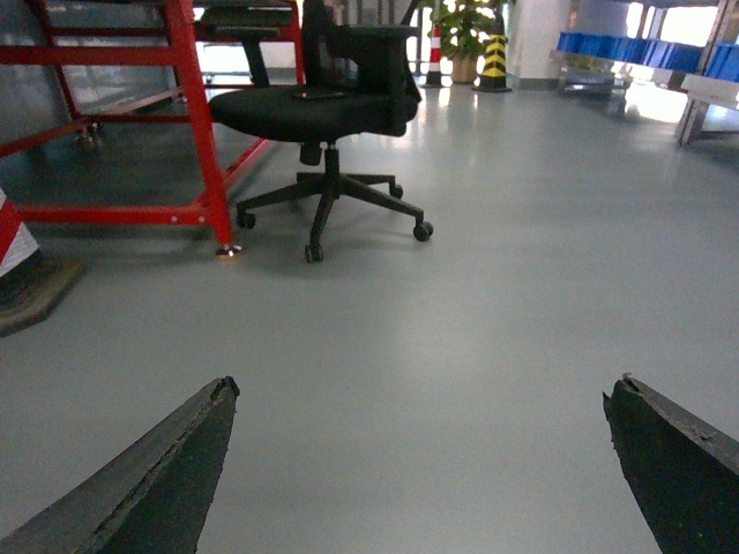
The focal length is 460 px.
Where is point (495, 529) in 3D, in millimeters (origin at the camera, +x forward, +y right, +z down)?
(695, 179, 365)

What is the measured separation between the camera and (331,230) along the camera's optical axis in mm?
1625

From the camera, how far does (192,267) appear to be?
1382 mm

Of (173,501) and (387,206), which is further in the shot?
(387,206)

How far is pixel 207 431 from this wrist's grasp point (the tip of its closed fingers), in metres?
0.044

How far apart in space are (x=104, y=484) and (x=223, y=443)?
0.029 metres

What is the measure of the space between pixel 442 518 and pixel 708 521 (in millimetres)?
713

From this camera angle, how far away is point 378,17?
4.771 ft

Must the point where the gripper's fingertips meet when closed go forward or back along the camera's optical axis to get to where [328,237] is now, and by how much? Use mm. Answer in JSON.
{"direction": "forward", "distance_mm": 1465}

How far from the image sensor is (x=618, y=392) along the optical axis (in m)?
0.096

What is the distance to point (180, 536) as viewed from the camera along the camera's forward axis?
8.2cm

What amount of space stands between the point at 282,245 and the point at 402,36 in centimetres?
71.4

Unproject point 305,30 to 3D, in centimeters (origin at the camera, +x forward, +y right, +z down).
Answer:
(161.2, -24.9, -89.9)

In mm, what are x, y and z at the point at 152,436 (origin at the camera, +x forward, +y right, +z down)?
(82, -40, 26)

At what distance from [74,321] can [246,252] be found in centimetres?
50.7

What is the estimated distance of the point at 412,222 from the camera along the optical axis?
1.676 metres

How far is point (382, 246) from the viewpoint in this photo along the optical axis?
59.54 inches

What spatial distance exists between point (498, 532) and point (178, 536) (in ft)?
2.369

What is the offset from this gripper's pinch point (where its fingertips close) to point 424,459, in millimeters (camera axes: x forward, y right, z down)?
(698, 73, 275)

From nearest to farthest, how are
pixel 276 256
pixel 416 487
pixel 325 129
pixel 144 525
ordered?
1. pixel 144 525
2. pixel 416 487
3. pixel 325 129
4. pixel 276 256

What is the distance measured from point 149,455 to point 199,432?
0.011 metres

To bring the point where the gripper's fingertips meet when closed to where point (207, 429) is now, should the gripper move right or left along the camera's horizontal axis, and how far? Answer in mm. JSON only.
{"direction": "left", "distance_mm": 42}

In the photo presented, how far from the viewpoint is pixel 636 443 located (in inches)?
3.46

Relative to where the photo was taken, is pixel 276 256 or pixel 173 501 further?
pixel 276 256

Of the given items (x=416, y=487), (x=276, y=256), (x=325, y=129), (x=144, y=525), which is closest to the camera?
(x=144, y=525)

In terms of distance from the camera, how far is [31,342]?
3.511 feet

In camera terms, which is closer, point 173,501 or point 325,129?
point 173,501
